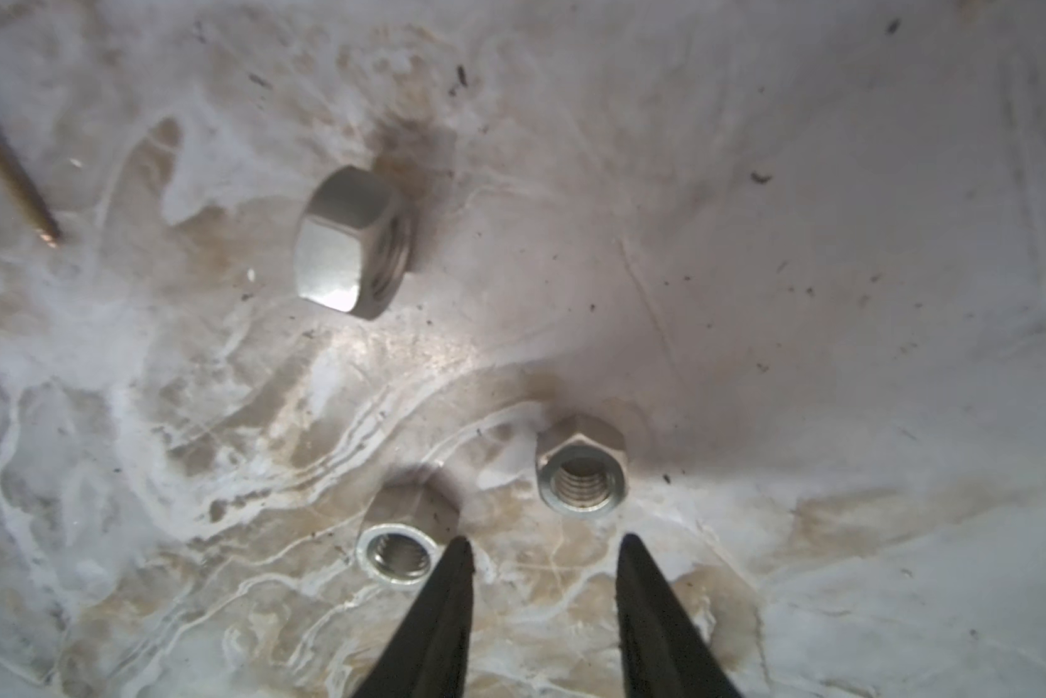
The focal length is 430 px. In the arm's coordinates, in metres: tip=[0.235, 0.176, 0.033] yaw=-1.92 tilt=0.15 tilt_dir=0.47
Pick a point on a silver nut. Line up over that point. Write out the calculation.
Silver nut: at (582, 444)
Spot straight below the gripper: (546, 516)
Gap right in the image ≈ 0.009 m
Gap up in the image ≈ 0.020 m
Image right, in the arm's axes = (cos(yaw), sin(yaw)) = (cos(-1.92), sin(-1.92)) = (-0.342, -0.940)
Image up, in the arm's axes = (-sin(yaw), cos(yaw)) = (0.940, -0.342)
Move = gap right × image right + gap up × image up = 0.009 × (-0.342, -0.940) + 0.020 × (0.940, -0.342) = (0.016, -0.015) m
Goal = tip + move = (0.235, 0.176) + (0.016, -0.015) = (0.251, 0.161) m
Length of the move = √(0.016² + (-0.015)²) = 0.022 m
Lined up already (within 0.02 m)? 0.022 ≥ 0.02, so no
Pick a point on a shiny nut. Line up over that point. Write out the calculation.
Shiny nut: at (410, 523)
Spot straight below the gripper: (546, 516)
Gap right in the image ≈ -0.033 m
Gap up in the image ≈ -0.002 m
Image right, in the arm's axes = (cos(yaw), sin(yaw)) = (cos(-1.92), sin(-1.92)) = (-0.342, -0.940)
Image up, in the arm's axes = (-sin(yaw), cos(yaw)) = (0.940, -0.342)
Move = gap right × image right + gap up × image up = -0.033 × (-0.342, -0.940) + (-0.002) × (0.940, -0.342) = (0.009, 0.032) m
Goal = tip + move = (0.235, 0.176) + (0.009, 0.032) = (0.244, 0.208) m
Length of the move = √(0.009² + 0.032²) = 0.033 m
Lined up already (within 0.02 m)? 0.033 ≥ 0.02, so no
